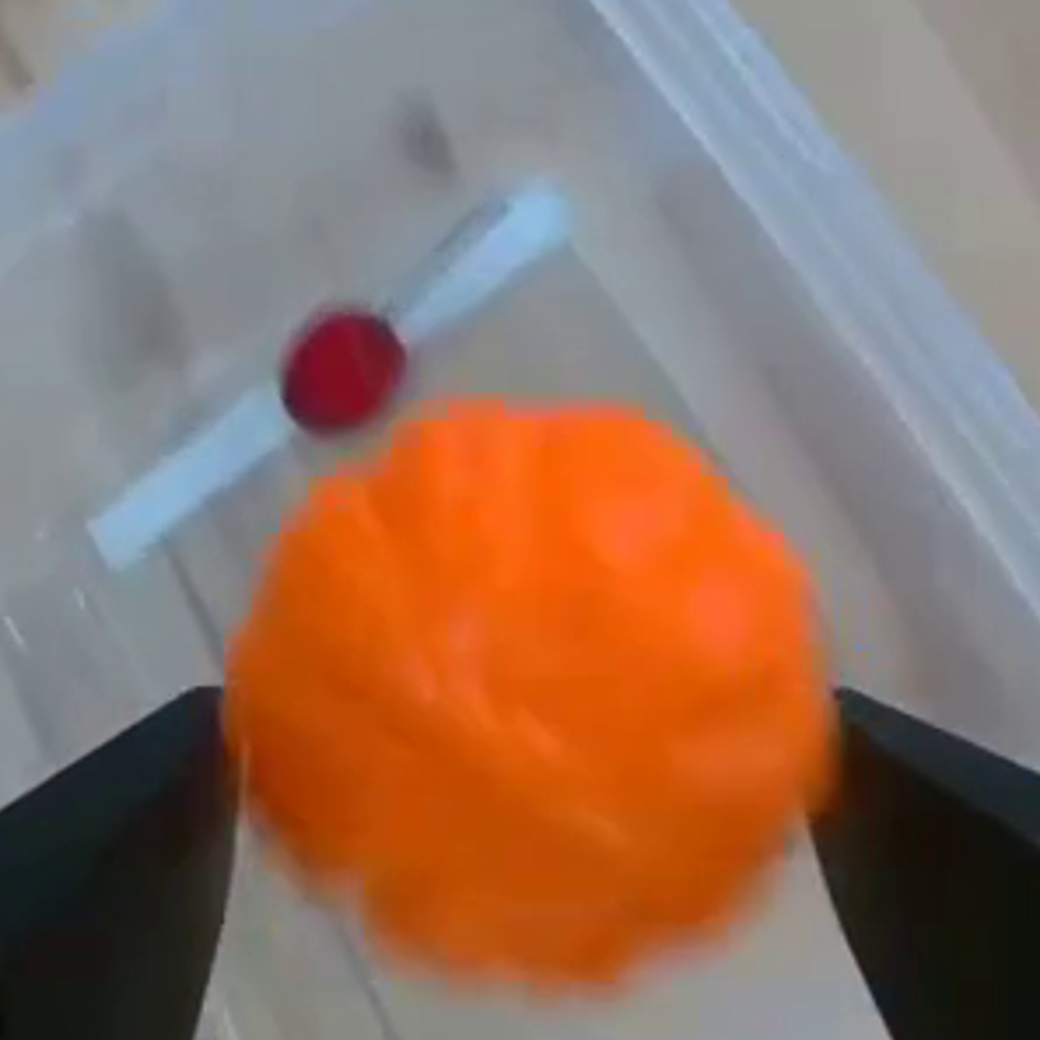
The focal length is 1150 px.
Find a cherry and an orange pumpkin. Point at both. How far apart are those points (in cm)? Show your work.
Cherry: pixel (351, 355), depth ≈ 20.5 cm
Orange pumpkin: pixel (530, 716), depth ≈ 9.3 cm
Gap in the image plane ≈ 5.3 cm
Depth gap = 20.5 - 9.3 = 11.2 cm
Distance = sqrt(gap in the image plane^2 + depth gap^2) = sqrt(5.3^2 + 11.2^2) = 12.4 cm
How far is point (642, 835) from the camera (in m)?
0.092
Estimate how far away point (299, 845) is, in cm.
10.1
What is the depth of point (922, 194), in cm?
21.0
